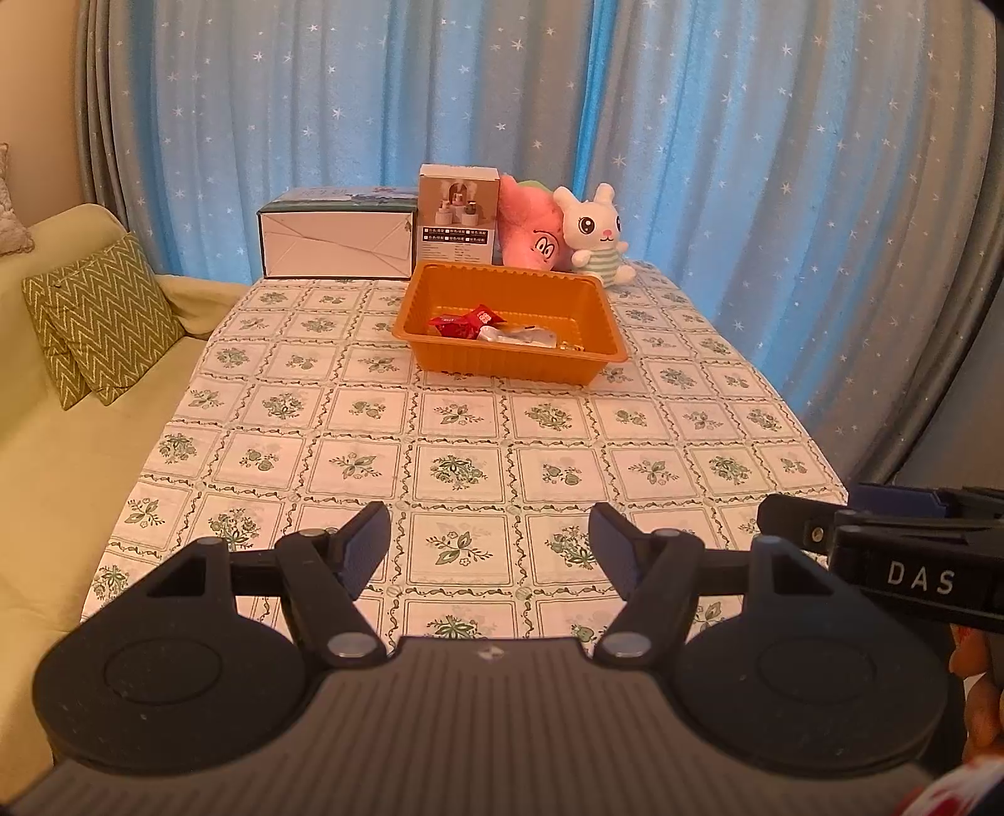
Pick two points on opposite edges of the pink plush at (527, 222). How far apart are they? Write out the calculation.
True span ~ 11.4 cm
Endpoints: (497, 222), (562, 222)
Span in pixels = 562 - 497 = 65 px
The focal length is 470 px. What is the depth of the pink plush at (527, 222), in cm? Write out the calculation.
Depth = focal length * true span / span in pixels = 470 * 11.4 / 65 = 82.4 cm
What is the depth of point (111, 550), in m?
0.31
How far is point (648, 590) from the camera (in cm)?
7.4
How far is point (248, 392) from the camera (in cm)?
50.9
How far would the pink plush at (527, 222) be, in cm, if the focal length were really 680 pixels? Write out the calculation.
Depth = focal length * true span / span in pixels = 680 * 11.4 / 65 = 119.3 cm
